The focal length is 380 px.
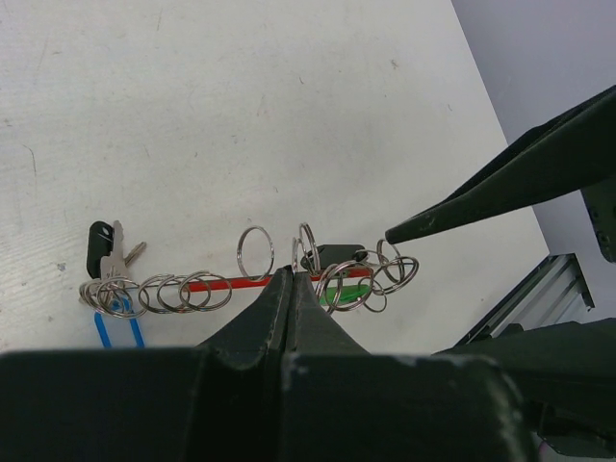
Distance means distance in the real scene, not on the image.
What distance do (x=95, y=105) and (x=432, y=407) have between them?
0.960ft

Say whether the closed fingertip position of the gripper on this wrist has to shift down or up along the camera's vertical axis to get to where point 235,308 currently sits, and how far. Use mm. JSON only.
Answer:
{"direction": "down", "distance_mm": 38}

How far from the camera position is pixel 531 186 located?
4.30 inches

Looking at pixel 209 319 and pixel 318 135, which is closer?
pixel 209 319

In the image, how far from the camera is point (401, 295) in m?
0.380

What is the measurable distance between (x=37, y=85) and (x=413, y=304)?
36.0cm

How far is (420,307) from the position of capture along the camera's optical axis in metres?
0.392

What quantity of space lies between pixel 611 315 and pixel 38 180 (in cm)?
74.4

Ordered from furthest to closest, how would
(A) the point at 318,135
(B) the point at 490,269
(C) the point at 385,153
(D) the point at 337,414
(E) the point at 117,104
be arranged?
(B) the point at 490,269 → (C) the point at 385,153 → (A) the point at 318,135 → (E) the point at 117,104 → (D) the point at 337,414

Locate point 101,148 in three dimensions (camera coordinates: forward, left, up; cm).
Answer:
(25.4, 13.8, 5.9)

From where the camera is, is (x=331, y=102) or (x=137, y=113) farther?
(x=331, y=102)

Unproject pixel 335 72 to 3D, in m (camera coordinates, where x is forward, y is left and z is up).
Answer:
(0.387, -0.030, 0.167)

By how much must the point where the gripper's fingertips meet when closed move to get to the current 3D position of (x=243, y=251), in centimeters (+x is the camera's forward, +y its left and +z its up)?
(14.7, 4.4, 0.4)

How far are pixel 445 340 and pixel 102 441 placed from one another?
0.420 metres

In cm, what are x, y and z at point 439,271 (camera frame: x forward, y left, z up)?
(41.8, -14.7, -4.0)

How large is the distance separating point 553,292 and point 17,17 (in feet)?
2.184

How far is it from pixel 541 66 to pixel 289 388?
64.8 centimetres

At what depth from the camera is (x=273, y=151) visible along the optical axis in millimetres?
329

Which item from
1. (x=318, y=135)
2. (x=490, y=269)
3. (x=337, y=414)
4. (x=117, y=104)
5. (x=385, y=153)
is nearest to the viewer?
(x=337, y=414)

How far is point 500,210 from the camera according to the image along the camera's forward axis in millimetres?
118

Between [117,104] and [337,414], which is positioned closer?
[337,414]

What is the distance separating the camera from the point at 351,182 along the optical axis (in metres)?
0.371

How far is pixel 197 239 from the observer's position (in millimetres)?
279

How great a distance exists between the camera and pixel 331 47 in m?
0.390

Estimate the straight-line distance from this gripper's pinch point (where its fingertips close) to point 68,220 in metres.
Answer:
0.170

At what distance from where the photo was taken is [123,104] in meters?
0.267

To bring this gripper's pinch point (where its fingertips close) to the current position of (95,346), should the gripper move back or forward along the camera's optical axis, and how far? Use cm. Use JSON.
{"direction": "forward", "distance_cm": 8.2}
